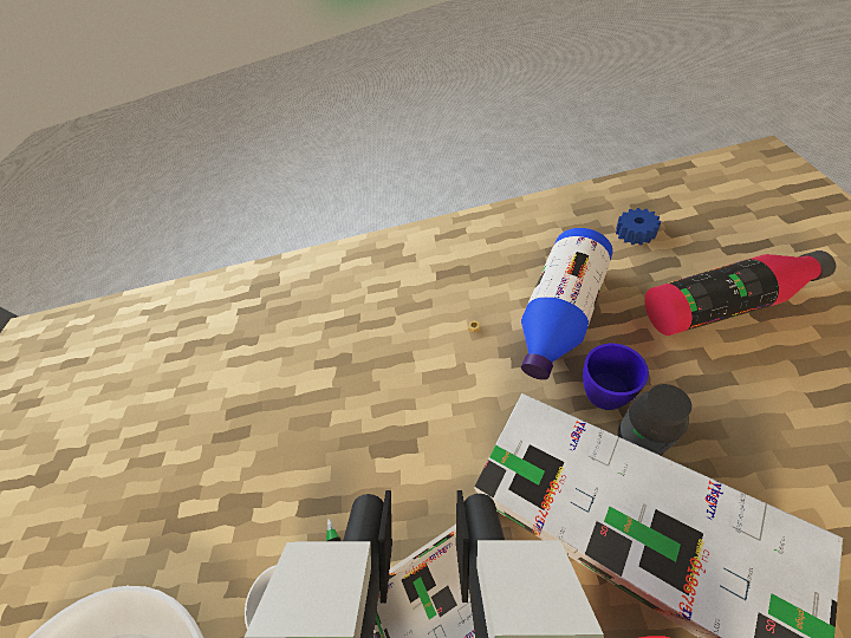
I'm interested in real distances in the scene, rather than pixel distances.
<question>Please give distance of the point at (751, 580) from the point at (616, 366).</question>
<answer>About 189 mm</answer>
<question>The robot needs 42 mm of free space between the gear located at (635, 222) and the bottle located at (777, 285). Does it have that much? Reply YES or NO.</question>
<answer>YES</answer>
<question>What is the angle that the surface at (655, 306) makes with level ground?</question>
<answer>About 90 degrees</answer>
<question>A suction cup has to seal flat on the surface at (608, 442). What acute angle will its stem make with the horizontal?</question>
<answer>About 90 degrees</answer>
